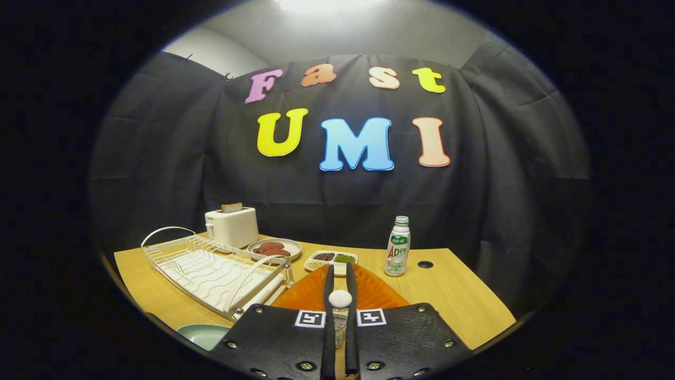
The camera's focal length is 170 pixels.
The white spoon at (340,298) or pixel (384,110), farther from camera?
pixel (384,110)
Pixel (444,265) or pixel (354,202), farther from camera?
pixel (354,202)
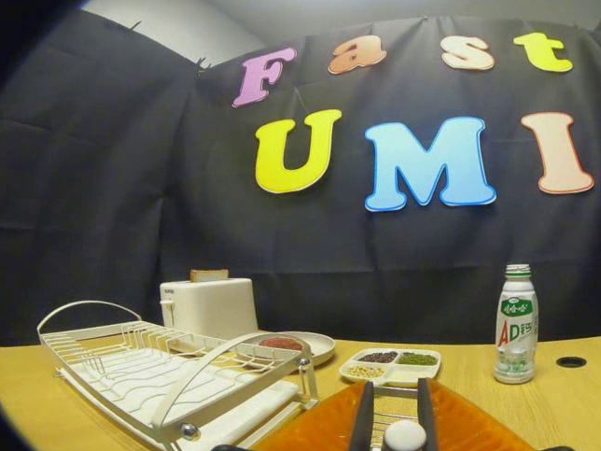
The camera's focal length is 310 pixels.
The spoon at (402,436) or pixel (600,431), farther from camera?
pixel (600,431)
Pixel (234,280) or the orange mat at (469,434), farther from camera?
pixel (234,280)
